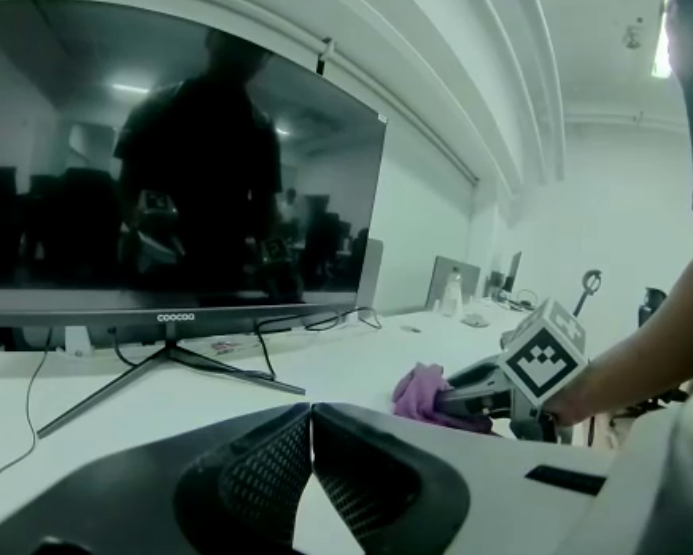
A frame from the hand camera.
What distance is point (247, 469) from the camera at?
2.2 in
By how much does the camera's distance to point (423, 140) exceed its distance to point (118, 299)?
44.0 in
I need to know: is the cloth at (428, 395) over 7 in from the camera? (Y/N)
Y
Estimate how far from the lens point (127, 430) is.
6.4 in
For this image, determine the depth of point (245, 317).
11.8 in
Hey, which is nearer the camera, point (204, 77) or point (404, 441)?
Point (404, 441)
